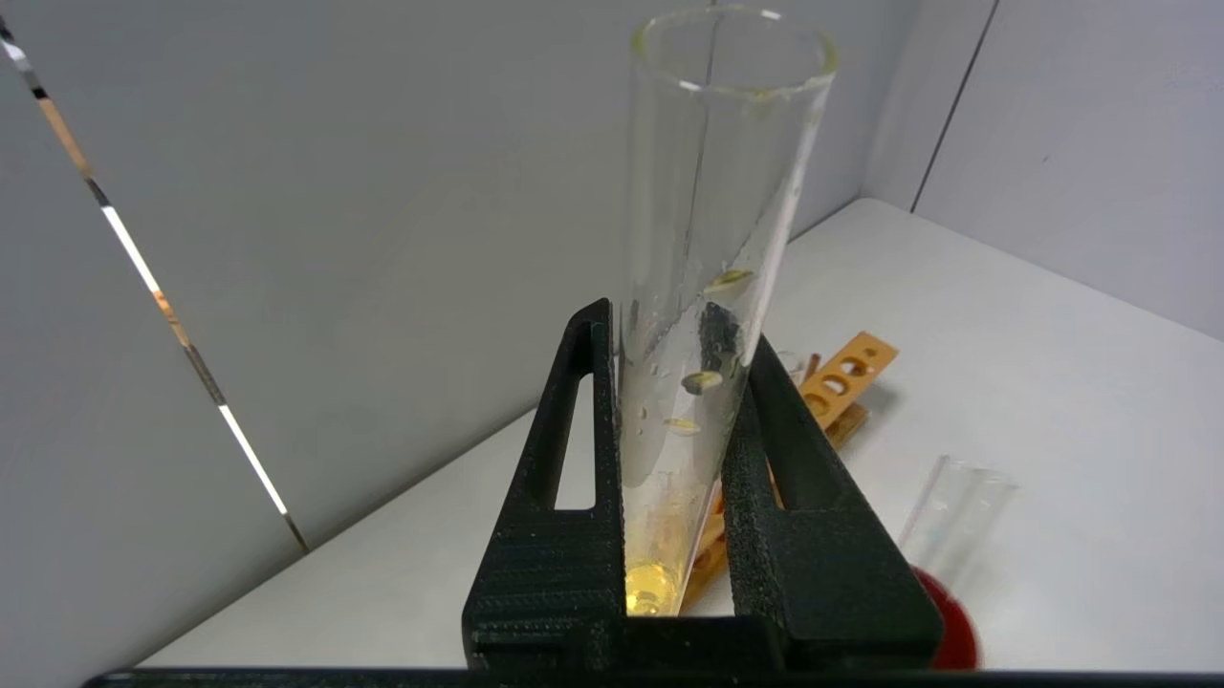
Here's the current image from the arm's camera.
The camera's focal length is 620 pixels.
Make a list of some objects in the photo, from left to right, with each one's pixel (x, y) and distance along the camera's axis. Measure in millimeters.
- wooden test tube rack: [831, 393], 466 mm
- red round object: [958, 648], 333 mm

